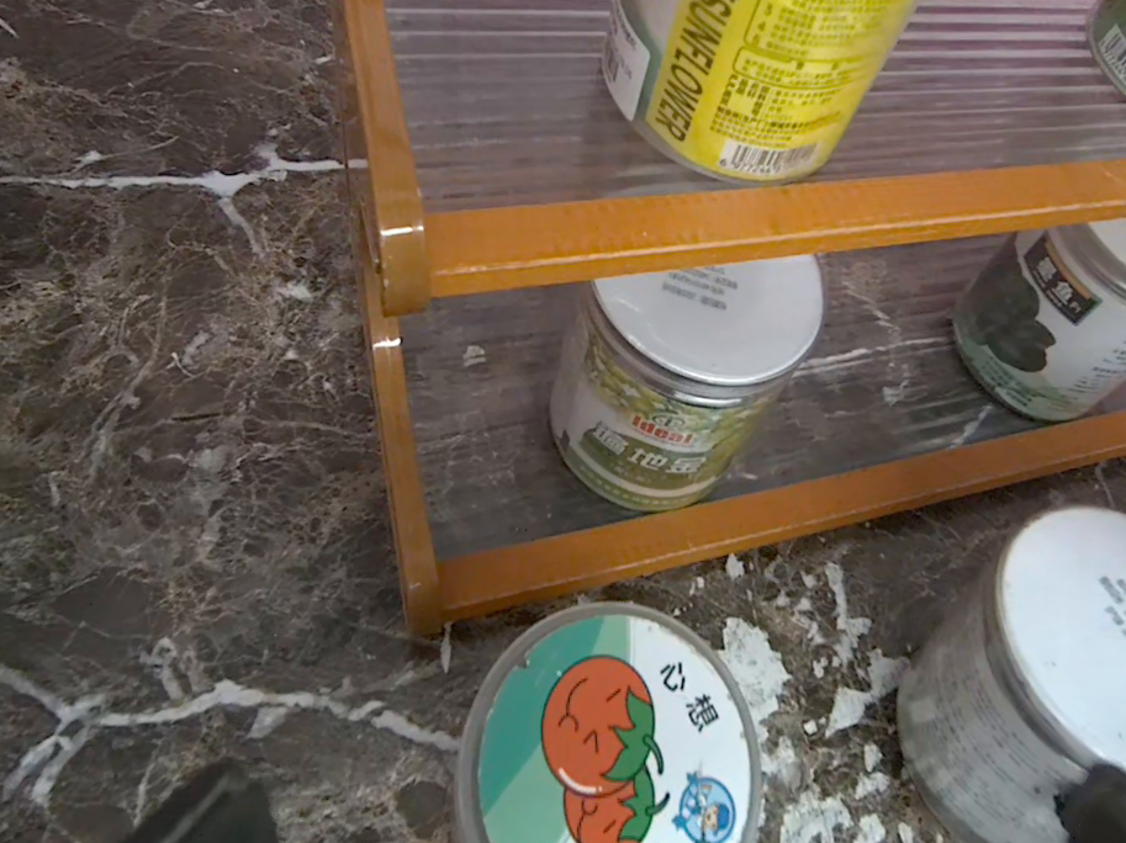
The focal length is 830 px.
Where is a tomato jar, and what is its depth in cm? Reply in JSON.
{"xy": [609, 752], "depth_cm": 22.4}
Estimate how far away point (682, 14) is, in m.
0.217
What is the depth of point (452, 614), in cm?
29.4
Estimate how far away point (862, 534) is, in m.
0.376
